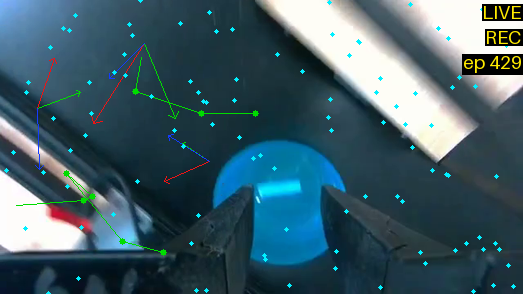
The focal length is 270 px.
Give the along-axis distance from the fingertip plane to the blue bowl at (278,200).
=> about 0.152 m
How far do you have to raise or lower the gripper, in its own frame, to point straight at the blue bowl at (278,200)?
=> down by 0.093 m
